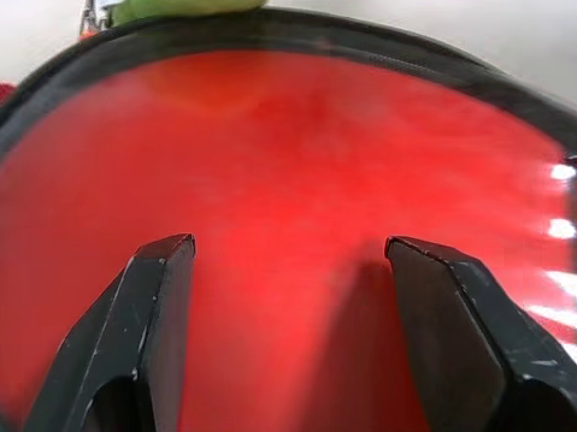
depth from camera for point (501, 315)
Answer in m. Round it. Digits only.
0.07

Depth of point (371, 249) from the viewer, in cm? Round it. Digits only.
12

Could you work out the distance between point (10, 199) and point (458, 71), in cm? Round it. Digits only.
14

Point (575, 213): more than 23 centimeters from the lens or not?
No

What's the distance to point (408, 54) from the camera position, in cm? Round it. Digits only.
16

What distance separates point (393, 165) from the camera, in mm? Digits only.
135

